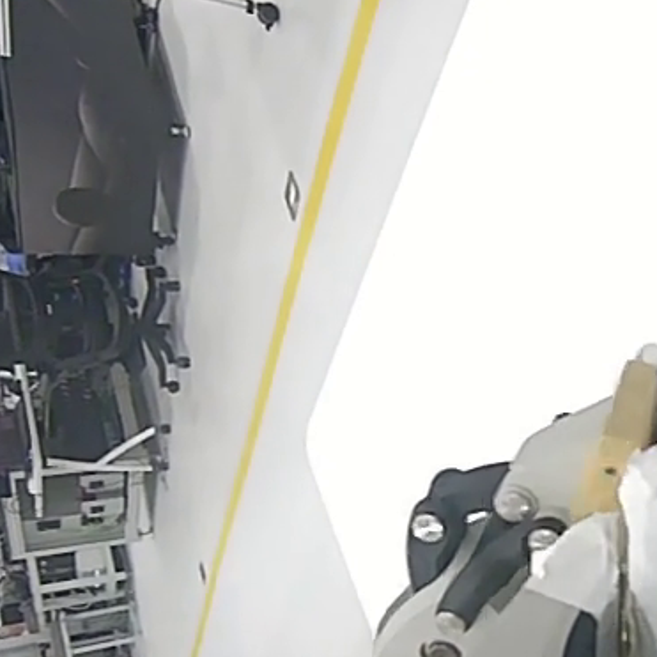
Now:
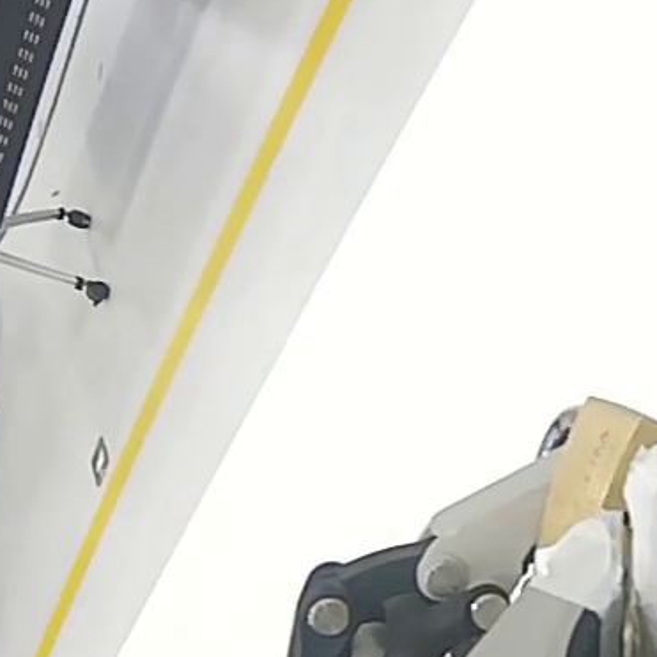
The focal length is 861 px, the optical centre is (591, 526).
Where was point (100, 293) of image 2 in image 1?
[270, 15]
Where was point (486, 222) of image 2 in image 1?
out of view
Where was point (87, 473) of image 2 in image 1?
[282, 206]
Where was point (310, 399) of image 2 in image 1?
[454, 182]
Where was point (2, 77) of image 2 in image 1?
out of view
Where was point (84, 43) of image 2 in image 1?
out of view
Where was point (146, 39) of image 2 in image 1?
out of view
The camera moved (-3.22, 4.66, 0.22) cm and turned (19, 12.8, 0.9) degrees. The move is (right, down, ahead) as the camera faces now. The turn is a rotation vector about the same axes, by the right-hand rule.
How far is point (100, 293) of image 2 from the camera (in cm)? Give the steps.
Same point in image 1: (270, 15)
Lens distortion: too large to triangulate
Depth by eye ≈ 262.4 cm
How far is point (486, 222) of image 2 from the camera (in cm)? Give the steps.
Same point in image 1: out of view, so can't triangulate
Depth by eye ≈ 43.9 cm
